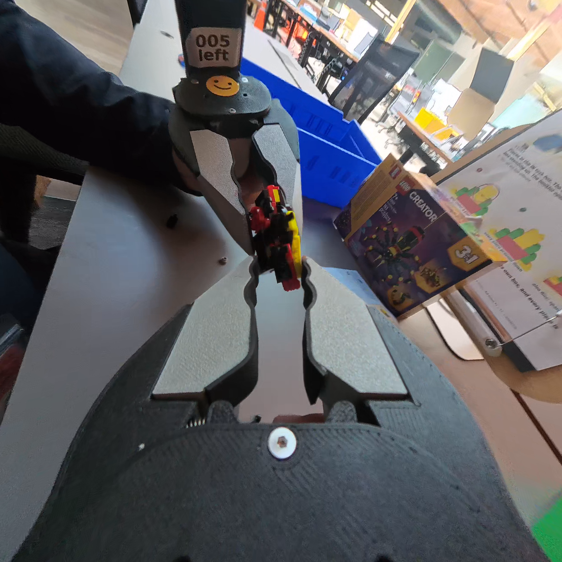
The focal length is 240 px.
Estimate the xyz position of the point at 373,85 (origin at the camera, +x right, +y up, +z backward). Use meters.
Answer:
(0.505, 1.065, -1.285)

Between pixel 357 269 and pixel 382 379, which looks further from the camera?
pixel 357 269

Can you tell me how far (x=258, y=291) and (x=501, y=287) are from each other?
0.316 metres

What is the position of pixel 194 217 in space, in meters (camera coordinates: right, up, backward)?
(-0.107, 0.078, -0.292)

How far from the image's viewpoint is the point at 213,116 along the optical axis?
0.175 m

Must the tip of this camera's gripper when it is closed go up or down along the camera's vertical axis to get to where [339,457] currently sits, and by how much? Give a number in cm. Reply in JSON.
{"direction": "down", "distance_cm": 5.0}

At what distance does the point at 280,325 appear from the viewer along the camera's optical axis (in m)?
0.257

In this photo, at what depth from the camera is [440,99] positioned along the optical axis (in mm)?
3737

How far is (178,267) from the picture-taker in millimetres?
241

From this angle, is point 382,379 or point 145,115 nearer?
point 382,379

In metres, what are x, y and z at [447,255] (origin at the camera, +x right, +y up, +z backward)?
(0.198, 0.030, -0.280)

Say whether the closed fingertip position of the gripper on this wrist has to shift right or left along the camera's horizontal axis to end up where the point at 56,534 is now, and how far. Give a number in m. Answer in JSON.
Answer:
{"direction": "left", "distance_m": 0.039}

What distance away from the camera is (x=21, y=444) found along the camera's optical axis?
0.438 ft

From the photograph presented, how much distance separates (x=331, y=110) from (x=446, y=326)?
482 millimetres

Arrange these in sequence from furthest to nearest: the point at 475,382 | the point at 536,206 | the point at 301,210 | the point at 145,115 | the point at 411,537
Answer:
the point at 475,382
the point at 536,206
the point at 145,115
the point at 301,210
the point at 411,537

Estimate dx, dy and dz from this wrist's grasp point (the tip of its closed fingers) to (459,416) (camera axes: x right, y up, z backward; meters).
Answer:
(0.045, -0.048, 0.094)

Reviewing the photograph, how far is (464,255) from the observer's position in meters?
0.266

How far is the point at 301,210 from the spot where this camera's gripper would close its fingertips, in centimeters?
3.9

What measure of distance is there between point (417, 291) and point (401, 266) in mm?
39

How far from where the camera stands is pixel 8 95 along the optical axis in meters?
0.229

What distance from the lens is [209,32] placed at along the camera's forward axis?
0.162m

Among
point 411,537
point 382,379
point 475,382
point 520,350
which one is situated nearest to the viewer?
point 411,537

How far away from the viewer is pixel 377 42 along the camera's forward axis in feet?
4.532

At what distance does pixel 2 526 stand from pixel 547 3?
7710 millimetres

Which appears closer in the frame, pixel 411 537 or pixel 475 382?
pixel 411 537

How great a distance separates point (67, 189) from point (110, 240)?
4.107ft

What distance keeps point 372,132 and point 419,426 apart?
5.319 metres
